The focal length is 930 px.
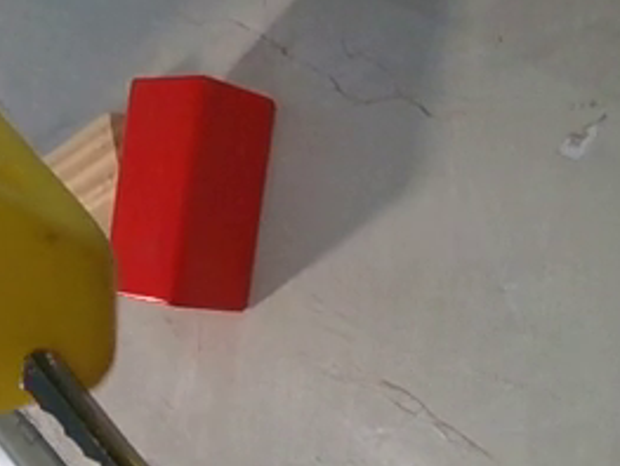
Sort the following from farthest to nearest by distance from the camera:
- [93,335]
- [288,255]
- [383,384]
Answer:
[288,255] > [383,384] > [93,335]

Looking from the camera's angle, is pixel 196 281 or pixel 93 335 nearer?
pixel 93 335

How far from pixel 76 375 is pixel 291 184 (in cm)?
17.0

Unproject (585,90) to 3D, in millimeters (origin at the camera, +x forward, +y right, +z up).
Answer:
(209, 59, 30)

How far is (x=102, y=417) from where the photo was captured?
3.46 inches

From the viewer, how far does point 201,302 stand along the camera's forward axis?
0.243 m

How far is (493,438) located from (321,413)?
0.156 ft

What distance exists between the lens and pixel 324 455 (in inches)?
9.34

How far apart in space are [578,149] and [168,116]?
3.99 inches

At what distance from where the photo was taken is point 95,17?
31.2 cm

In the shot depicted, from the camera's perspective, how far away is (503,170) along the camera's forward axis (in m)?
0.218

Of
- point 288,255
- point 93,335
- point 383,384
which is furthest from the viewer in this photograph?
point 288,255

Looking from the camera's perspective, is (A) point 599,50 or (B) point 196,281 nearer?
(A) point 599,50

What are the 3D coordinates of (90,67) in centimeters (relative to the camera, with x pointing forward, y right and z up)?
(31.1, -7.4, 5.6)

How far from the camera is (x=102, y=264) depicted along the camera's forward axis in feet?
0.276

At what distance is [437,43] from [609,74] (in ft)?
0.143

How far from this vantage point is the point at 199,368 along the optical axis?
0.267m

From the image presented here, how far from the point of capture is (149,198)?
24.2 centimetres

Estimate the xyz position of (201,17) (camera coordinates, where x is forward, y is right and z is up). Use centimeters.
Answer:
(28.2, -3.3, 6.5)

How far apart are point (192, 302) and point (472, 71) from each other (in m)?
0.090

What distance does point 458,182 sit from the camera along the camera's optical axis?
224 millimetres

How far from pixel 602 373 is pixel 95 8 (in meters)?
0.205

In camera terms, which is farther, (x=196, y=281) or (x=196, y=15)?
(x=196, y=15)
